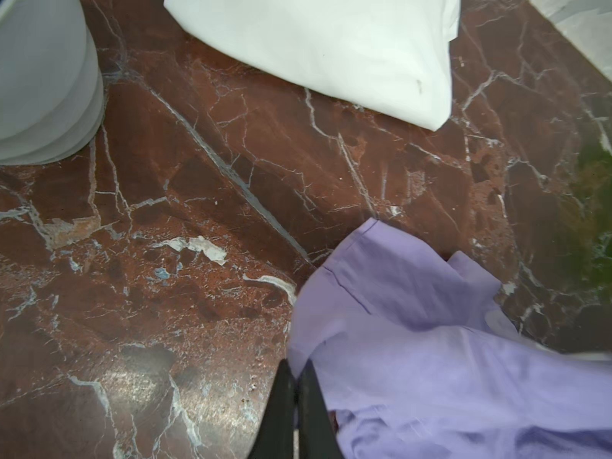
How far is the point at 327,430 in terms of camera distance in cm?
6.4

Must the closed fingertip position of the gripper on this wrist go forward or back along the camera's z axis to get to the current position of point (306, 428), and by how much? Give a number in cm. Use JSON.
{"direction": "back", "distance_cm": 3.0}

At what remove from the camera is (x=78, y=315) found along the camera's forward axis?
173 mm

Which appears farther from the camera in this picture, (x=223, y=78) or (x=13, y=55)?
(x=223, y=78)

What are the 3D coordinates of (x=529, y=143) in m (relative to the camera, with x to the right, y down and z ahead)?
(0.290, -0.104, 0.345)

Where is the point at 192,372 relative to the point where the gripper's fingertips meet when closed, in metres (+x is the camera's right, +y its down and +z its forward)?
(-0.082, 0.051, 0.099)

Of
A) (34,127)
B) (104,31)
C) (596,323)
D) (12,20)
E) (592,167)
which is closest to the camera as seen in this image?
(12,20)

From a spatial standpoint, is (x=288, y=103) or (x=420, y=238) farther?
(x=420, y=238)

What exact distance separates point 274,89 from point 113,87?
0.13 meters

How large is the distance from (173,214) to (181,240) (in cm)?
2.0

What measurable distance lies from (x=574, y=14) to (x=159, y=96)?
59.2cm

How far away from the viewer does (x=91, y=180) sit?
18.2cm

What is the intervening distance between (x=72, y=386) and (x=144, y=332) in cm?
5.1

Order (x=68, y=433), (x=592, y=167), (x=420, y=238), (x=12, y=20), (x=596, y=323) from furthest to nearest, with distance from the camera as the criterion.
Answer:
(x=592, y=167)
(x=596, y=323)
(x=420, y=238)
(x=68, y=433)
(x=12, y=20)

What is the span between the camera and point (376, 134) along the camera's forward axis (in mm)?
267

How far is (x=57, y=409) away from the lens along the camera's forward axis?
16.5 cm

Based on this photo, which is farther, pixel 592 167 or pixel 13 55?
pixel 592 167

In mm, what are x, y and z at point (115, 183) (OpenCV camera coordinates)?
(-143, -32, 187)

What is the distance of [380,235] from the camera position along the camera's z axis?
222mm

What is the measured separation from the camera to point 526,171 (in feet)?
1.11

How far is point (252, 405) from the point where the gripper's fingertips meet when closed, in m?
0.14

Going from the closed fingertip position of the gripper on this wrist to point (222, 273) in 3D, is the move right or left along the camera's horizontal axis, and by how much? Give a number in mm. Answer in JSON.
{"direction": "left", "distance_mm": 64}

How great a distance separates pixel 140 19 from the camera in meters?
0.20

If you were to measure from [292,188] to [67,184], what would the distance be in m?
0.17

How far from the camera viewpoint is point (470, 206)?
0.989 ft

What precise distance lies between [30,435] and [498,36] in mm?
589

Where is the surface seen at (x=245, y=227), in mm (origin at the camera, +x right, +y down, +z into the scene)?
(-52, -2, 215)
